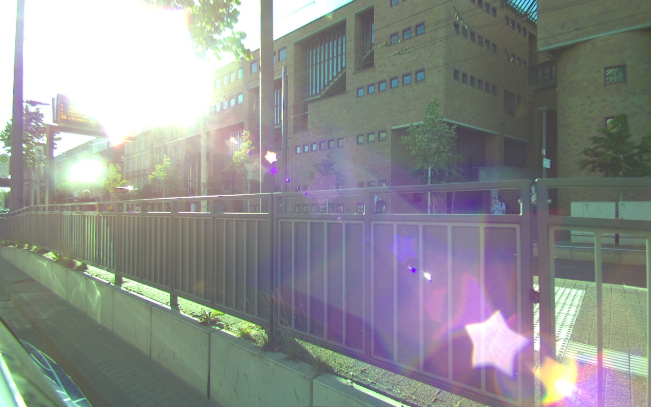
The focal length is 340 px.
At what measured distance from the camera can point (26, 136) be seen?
1375 cm

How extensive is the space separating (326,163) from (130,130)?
76.5ft

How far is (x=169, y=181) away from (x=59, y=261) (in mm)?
25897

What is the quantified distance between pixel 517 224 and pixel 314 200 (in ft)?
80.4

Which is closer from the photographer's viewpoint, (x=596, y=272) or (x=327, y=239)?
(x=596, y=272)

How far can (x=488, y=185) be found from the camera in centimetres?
3021

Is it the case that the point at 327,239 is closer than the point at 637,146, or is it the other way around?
the point at 327,239

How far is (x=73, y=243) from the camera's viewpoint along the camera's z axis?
5.18 m

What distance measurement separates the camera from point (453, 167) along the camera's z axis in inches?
985

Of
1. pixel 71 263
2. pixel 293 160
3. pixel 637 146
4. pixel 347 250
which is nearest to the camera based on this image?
pixel 71 263

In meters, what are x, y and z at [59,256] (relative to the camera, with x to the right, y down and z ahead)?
(-4.49, 0.91, 5.82)

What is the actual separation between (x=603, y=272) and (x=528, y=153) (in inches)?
1379

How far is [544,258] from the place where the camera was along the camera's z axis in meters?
9.35

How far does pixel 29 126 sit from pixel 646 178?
2891 cm

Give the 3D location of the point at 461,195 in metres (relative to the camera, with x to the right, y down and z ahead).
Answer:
(14.35, -0.71, 34.28)

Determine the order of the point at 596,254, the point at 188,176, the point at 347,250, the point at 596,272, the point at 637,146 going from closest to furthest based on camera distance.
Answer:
the point at 596,272
the point at 596,254
the point at 347,250
the point at 637,146
the point at 188,176

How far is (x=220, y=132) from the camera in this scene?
4995cm

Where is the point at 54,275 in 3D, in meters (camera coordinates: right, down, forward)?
(-4.30, 1.15, 5.47)

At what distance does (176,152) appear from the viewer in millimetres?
55826

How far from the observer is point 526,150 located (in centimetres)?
3751

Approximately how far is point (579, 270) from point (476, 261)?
84.9 inches

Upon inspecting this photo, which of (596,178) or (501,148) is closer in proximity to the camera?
(596,178)

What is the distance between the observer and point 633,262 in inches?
326
